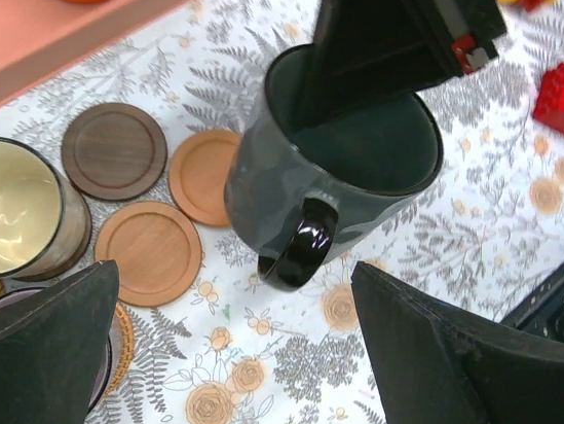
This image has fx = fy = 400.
### Quick one, camera's view: which side of the cream mug @ (2, 216) is farther from the gripper, left or right?
left

### In normalised coordinates running from -1 at the right edge to +1 at the left edge, is the cream mug @ (2, 216)'s horizontal coordinate positive or negative?
positive

